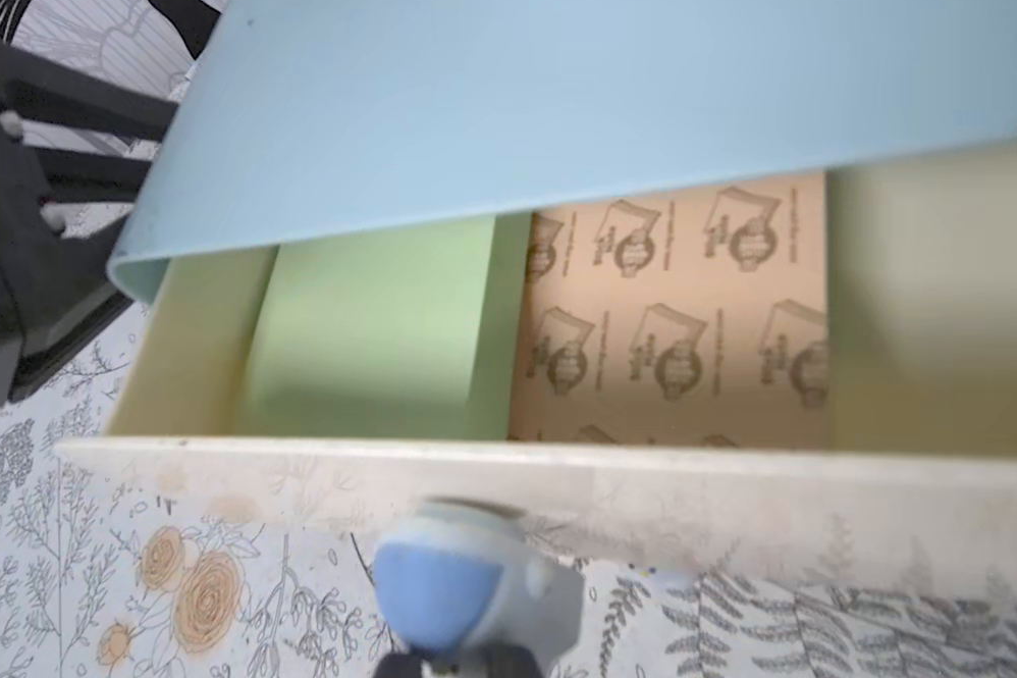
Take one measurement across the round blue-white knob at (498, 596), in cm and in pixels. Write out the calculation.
True size ≈ 3.3 cm
Opposite edges: (371, 567), (581, 616)
Size in the image = sqrt((581 - 371)^2 + (616 - 567)^2) = 216 px
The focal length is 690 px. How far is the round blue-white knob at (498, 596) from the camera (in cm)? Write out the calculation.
Depth = focal length * true size / size in the image = 690 * 3.3 / 216 = 10.5 cm
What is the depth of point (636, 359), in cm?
12.3
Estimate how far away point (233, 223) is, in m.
0.132
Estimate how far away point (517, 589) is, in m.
0.097
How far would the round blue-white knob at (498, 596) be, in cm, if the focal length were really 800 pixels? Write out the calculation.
Depth = focal length * true size / size in the image = 800 * 3.3 / 216 = 12.2 cm
